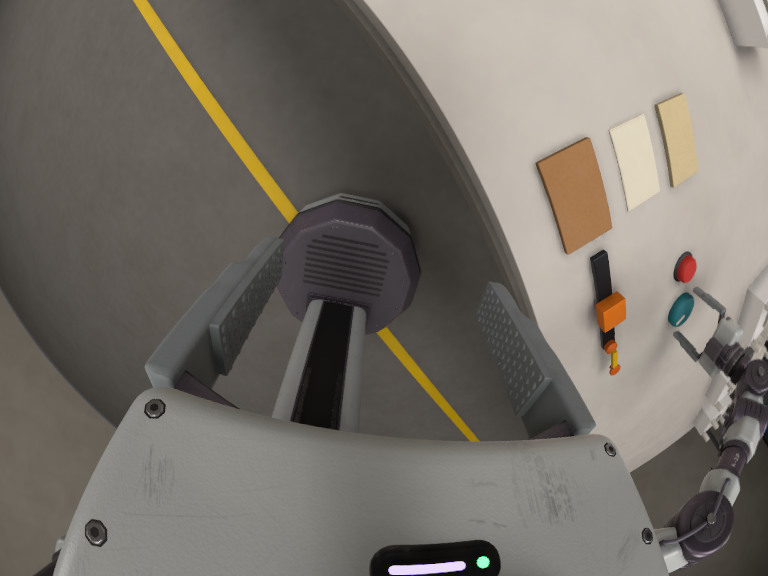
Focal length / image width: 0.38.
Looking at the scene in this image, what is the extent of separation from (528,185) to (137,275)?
1811 millimetres

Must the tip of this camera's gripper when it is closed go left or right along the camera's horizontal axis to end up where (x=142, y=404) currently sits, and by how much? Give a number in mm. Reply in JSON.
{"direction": "left", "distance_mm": 43}

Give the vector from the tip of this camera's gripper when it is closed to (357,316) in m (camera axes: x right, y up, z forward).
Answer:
(-0.089, -0.099, 0.822)

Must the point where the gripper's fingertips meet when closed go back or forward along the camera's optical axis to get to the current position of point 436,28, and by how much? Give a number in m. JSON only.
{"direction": "forward", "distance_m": 0.080}

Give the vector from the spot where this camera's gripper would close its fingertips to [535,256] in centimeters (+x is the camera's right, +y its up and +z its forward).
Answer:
(20.7, 3.9, 21.9)

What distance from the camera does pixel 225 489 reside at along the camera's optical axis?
3.0cm

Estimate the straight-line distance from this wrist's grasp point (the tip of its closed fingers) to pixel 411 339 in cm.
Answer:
132.7

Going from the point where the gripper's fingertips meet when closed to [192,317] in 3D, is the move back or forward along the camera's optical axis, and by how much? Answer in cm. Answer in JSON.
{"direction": "back", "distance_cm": 7.3}

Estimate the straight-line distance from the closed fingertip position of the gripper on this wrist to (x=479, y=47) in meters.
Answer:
0.295

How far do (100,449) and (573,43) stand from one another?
4.597 metres

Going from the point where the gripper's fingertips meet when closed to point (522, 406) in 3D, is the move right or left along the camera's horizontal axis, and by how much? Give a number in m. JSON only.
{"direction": "right", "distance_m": 0.051}

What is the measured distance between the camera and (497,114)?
0.904ft

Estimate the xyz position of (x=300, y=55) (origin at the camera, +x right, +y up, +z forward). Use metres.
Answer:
(-0.302, 0.841, 0.799)

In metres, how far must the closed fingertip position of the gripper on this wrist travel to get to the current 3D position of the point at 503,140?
0.259

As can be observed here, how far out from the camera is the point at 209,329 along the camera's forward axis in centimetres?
7.5

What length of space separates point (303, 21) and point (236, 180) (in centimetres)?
68.6

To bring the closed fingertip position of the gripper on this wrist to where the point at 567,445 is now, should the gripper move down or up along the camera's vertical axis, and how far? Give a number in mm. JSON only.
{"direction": "down", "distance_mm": 39}

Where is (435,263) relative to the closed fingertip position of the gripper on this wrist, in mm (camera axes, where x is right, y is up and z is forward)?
(218, 100, 1086)

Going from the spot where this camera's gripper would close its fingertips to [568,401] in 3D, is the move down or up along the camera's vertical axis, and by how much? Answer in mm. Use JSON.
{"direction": "down", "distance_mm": 41}

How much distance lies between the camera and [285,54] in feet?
2.598
